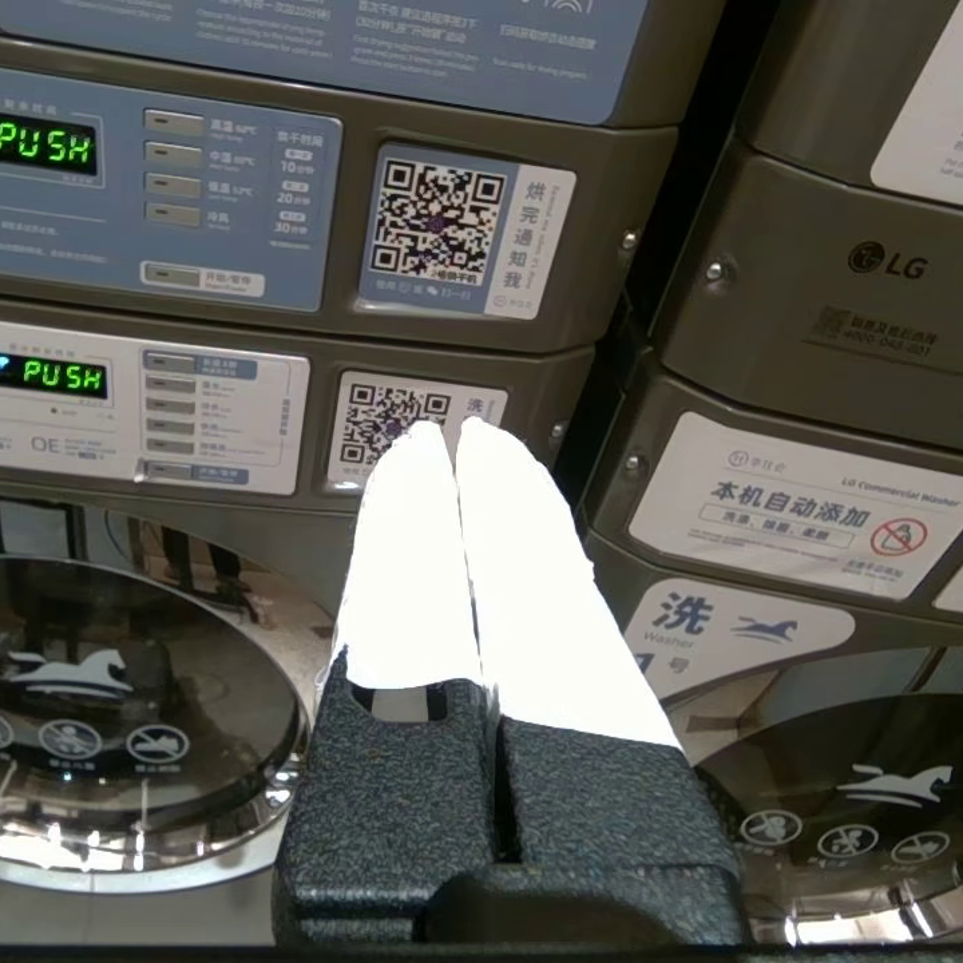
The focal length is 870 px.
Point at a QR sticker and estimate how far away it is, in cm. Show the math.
Position in the image: (439, 202)
Opposite edges: (377, 212), (496, 232)
Apparent size = sqrt((496 - 377)^2 + (232 - 212)^2) = 121 px
True size: about 6.3 cm
Depth = focal length * true size / apparent size = 870 * 6.3 / 121 = 45.3 cm
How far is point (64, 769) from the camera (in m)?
0.789
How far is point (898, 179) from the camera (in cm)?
41.3
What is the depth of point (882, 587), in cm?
58.5
